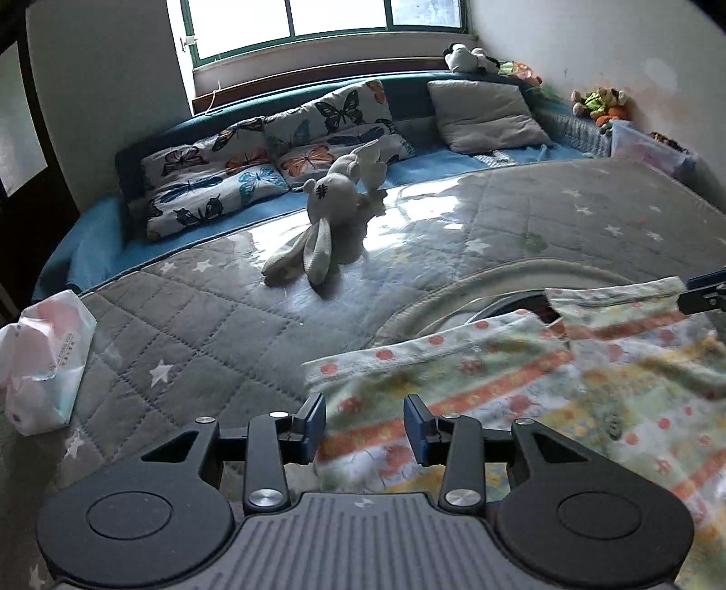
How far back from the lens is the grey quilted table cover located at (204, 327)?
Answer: 24.6 centimeters
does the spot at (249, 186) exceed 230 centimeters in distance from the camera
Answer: No
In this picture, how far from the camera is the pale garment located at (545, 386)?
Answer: 17.8 centimeters
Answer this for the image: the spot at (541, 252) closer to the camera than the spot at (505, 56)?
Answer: Yes
